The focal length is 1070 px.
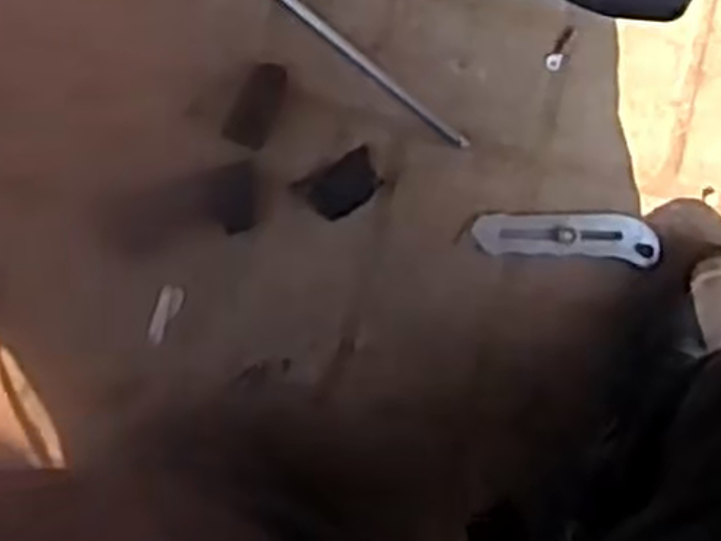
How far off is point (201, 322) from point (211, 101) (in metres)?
0.151

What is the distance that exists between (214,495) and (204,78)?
11.08 inches

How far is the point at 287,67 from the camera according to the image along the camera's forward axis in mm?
740

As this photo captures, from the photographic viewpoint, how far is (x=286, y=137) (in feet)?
2.454

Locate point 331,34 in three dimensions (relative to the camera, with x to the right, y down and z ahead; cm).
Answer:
(-2.0, -16.4, 74.0)

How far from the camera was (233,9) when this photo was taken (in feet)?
2.389

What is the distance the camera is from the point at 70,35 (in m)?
0.734

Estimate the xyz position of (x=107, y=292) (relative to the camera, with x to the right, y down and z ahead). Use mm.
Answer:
(-169, 13, 763)

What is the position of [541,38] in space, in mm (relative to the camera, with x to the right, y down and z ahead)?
(128, -165, 742)

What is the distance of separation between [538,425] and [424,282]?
5.14 inches

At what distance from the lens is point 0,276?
0.768m

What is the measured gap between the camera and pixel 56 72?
74.2 cm

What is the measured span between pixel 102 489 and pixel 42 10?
322 mm

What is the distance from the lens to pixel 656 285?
28.96 inches

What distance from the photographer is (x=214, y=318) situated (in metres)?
0.759

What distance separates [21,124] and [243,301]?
0.190m

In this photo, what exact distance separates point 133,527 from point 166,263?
0.177 m

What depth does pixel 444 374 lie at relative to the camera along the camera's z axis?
0.756 metres
